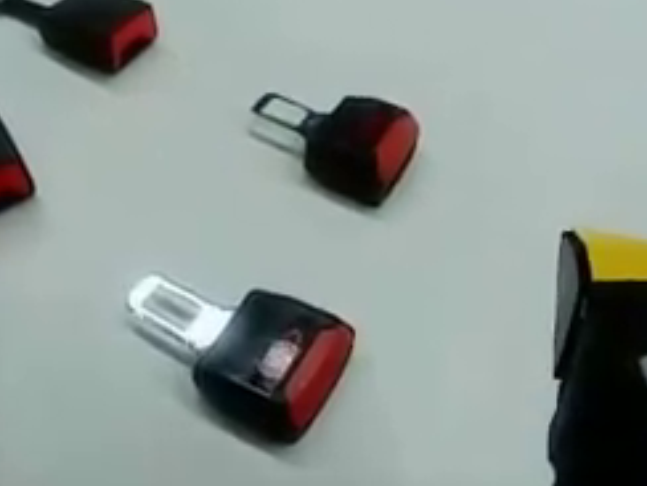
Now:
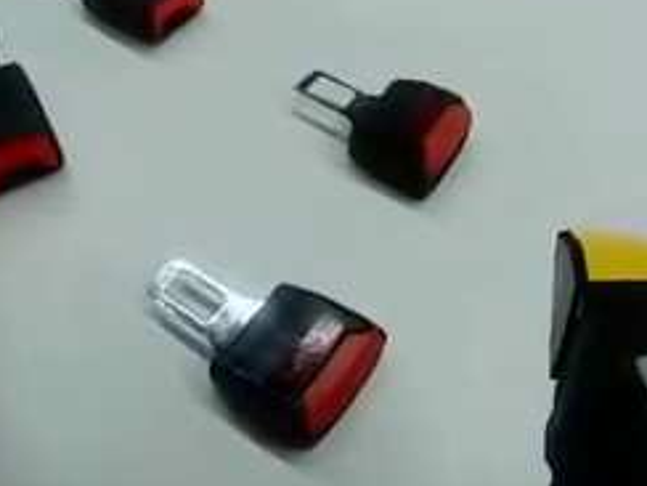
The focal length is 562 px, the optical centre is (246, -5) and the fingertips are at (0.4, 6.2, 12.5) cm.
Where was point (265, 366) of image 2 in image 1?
[245, 366]
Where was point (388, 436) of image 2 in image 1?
[366, 429]
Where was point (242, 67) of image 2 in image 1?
[198, 94]
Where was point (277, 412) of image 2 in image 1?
[260, 410]
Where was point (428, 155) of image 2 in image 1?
[380, 165]
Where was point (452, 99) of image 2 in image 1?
[399, 112]
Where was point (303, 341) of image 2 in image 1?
[279, 340]
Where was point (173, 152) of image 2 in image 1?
[138, 175]
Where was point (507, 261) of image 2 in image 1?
[466, 260]
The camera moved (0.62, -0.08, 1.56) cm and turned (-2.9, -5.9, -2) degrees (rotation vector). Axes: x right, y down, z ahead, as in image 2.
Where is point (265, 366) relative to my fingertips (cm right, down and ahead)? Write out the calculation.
In image 1: (245, 366)
Lens distortion: large, but it has little effect on this depth
Corrected for the turn = (245, 366) rotated by (2.9, 5.9, 2) degrees = (290, 329)
Disparity in y = 329 - 366 = -37 px
Pixels from centre = 329 - (-5) = 334 px
Depth = (focal length * move down - pixels from centre * move ahead) / disparity = (562 * (-0.08) - 334 * 1.56) / (-37) = (-44.96 - 521.04) / (-37) = -566 / (-37) = 15.3 cm
Right of the camera ≈ 0.6 cm
Down from the camera ≈ 12.0 cm
Offset = (right, down, depth) - fingertips = (0.6, 12.0, 15.3) - (0.4, 6.2, 12.5) = (0.2, 5.8, 2.8) cm
Between the fingers? no
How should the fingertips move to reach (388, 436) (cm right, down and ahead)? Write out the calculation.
In image 1: (366, 429)
Lens distortion: too large to triangulate
Estimated depth ≈ 14.8 cm
Right of the camera ≈ 5.0 cm
Down from the camera ≈ 15.6 cm
Offset = (right, down, depth) - fingertips = (5.0, 15.6, 14.8) - (0.4, 6.2, 12.5) = (4.6, 9.4, 2.3) cm
Between the fingers? no
